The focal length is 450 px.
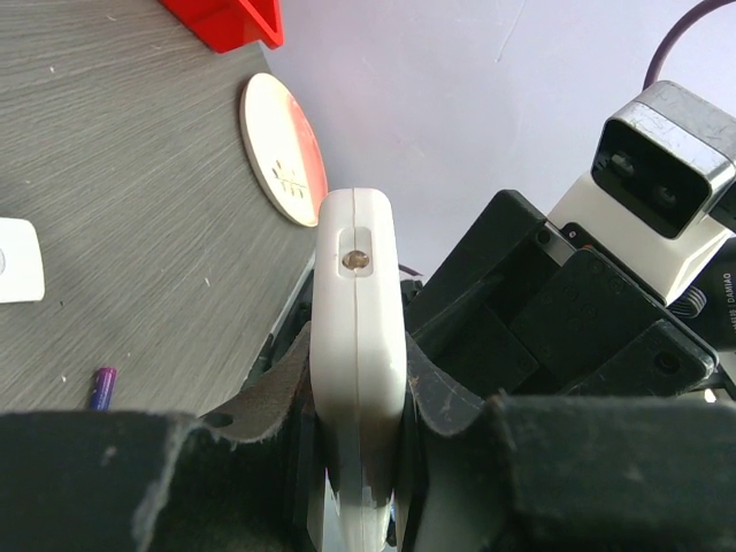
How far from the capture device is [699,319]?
20.6cm

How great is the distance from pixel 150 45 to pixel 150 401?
1.040 feet

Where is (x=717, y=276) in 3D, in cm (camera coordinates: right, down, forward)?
(15.7, -0.1, 20.1)

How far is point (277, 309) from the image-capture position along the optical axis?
1.698 ft

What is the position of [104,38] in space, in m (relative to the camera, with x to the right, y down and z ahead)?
(-0.213, -0.193, 0.359)

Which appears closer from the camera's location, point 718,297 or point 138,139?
point 718,297

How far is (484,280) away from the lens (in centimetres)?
19.1

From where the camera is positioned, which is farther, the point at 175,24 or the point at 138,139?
the point at 175,24

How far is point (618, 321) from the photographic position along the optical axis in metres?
0.168

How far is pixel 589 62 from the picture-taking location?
2.036ft

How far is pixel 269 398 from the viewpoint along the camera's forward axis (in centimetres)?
8.9

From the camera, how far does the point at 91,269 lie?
302 millimetres

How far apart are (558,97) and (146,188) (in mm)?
571

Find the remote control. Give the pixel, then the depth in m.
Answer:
(359, 305), 0.090 m

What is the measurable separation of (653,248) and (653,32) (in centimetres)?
59.0

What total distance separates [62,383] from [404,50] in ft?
1.952

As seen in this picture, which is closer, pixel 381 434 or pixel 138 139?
pixel 381 434

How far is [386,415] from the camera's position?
0.088m
